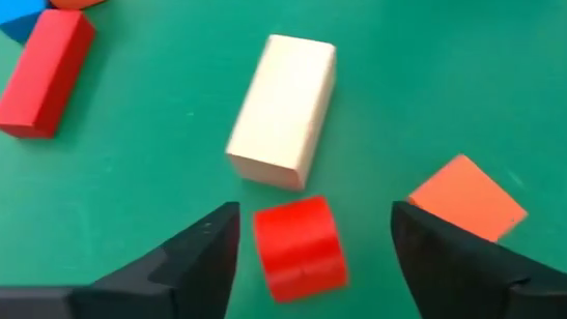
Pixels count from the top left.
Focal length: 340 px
How far from the camera would you say the small red block at pixel 302,247 is, in centimeters? No need to be exact. -> 12
What is the depth value of pixel 291,105, in centimeters? No need to be exact. -> 14
please estimate depth for the cream block at pixel 282,110
In centimeters, please. No need to be exact. -> 14
Estimate how far from the lens the salmon block at pixel 468,195 is. In centimeters, please. No need to be exact. -> 13
I'm wondering how far the cream block at pixel 282,110 is from the small red block at pixel 302,247. In centimeters, please. No need to be exact. -> 5
